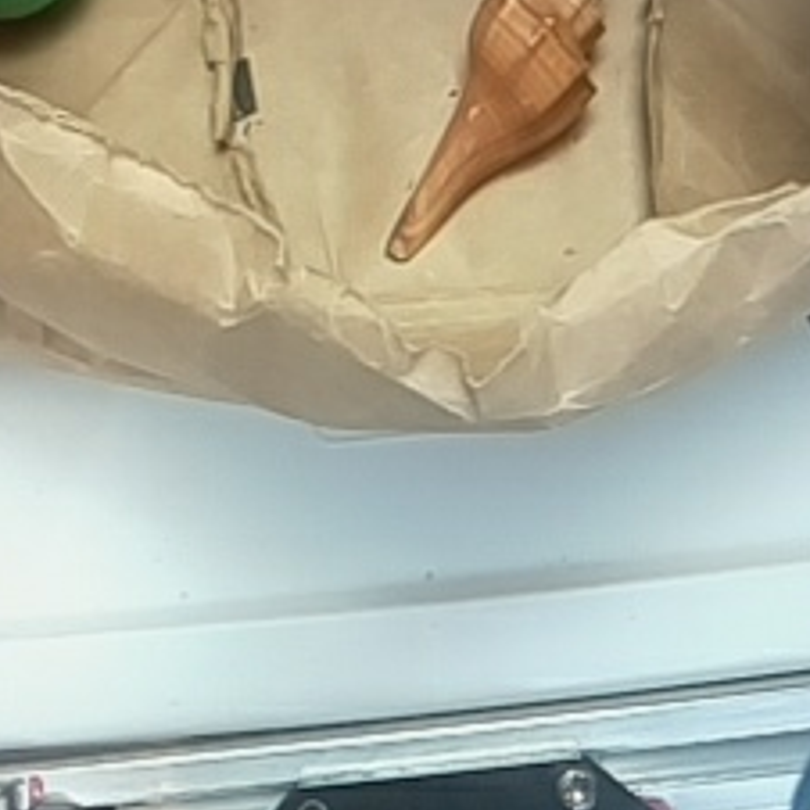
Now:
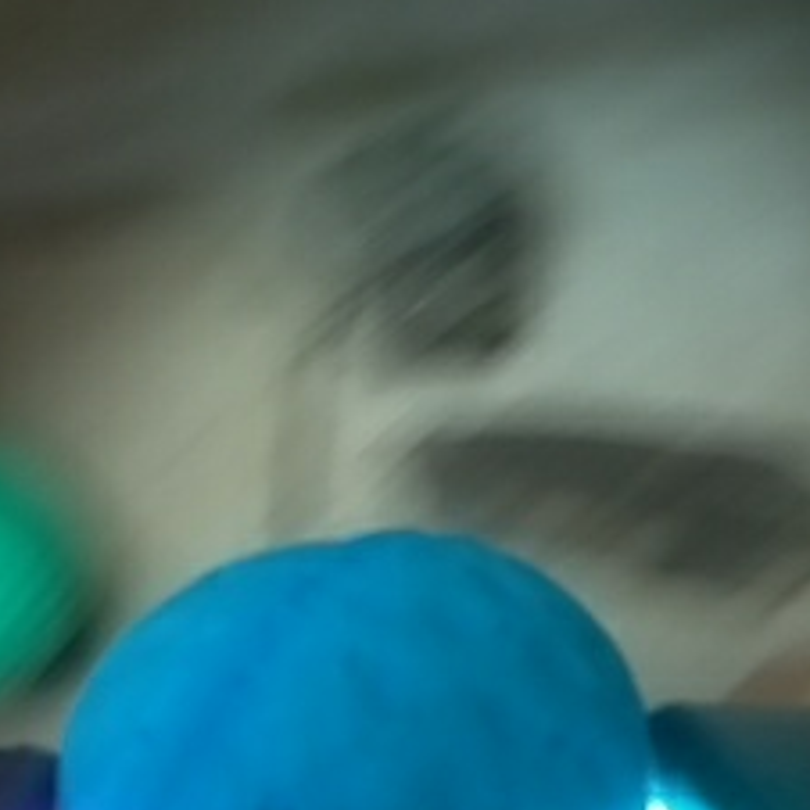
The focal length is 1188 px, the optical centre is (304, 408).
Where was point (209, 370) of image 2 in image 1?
out of view
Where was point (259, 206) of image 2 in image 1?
out of view
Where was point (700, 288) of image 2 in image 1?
out of view
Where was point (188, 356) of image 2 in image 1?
out of view
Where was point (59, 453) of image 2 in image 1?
out of view
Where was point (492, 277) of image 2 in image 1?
out of view
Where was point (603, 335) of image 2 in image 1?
out of view
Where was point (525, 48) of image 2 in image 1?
out of view
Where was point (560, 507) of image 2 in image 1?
out of view
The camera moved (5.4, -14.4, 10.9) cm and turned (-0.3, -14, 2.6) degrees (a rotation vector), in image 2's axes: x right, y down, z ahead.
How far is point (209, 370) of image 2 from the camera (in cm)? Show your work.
Match in image 1: out of view, so can't triangulate
Depth by eye: about 18.7 cm
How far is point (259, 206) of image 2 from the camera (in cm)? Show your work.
Match in image 1: out of view, so can't triangulate
Depth by eye: about 18.7 cm
